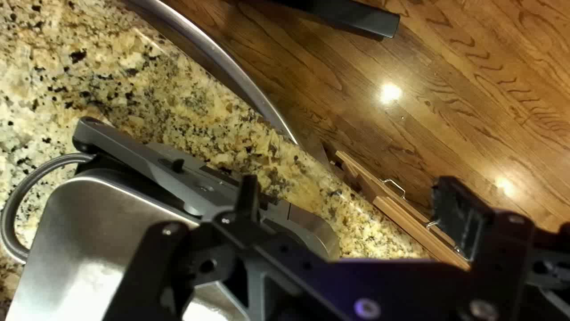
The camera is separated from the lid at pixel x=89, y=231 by 9.7 inches.
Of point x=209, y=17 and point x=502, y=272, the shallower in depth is point x=502, y=272.
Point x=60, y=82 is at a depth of 14.9 inches.
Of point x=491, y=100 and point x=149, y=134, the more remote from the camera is point x=491, y=100.
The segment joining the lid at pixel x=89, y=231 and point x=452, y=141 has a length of 50.6 inches.
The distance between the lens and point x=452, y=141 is 49.4 inches.
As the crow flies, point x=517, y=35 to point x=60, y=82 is 54.5 inches.
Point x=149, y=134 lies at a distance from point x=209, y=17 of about 39.3 inches.
